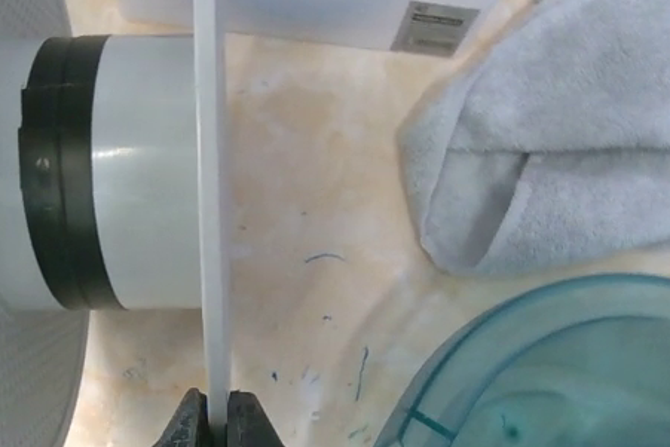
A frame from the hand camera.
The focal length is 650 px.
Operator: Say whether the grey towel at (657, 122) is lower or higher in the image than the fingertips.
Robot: Higher
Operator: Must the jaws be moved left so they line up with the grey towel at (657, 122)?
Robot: Nope
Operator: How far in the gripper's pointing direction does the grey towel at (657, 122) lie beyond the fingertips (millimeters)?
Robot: ~143 mm
